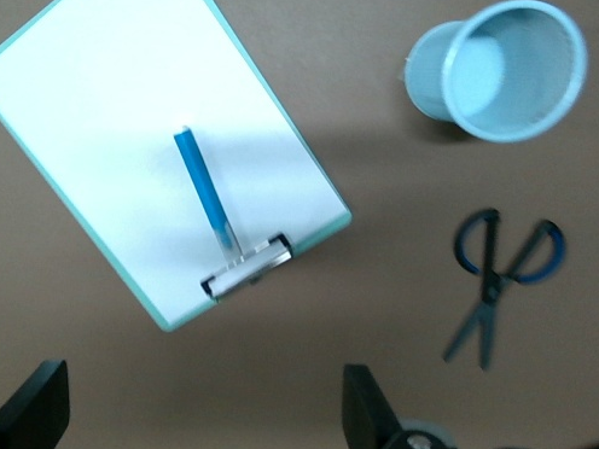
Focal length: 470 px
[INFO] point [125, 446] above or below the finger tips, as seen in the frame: below
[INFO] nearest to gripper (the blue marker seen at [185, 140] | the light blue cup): the blue marker
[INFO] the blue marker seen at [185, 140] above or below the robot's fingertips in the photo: above
